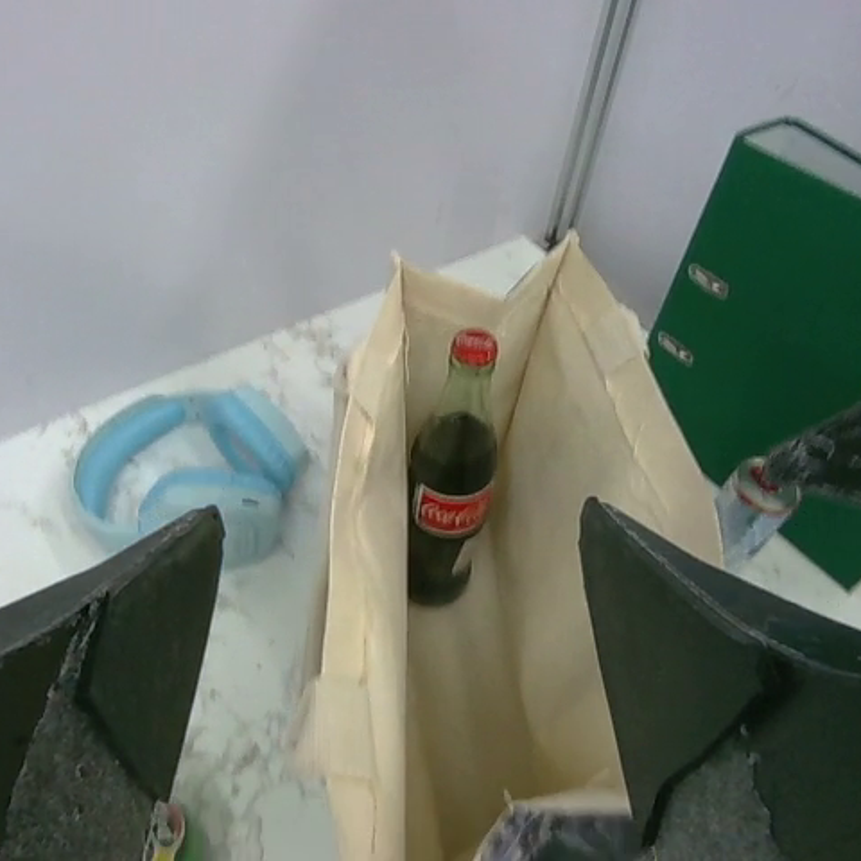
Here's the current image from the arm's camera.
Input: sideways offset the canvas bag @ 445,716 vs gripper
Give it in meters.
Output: right by 0.032
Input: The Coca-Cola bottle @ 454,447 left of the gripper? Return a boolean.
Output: false
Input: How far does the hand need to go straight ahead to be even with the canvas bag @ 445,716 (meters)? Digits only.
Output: 0.096
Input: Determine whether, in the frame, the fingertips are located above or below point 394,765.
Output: above
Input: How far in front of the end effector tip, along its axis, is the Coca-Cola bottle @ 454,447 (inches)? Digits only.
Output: 8.0
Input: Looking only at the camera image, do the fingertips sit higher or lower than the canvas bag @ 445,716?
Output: higher
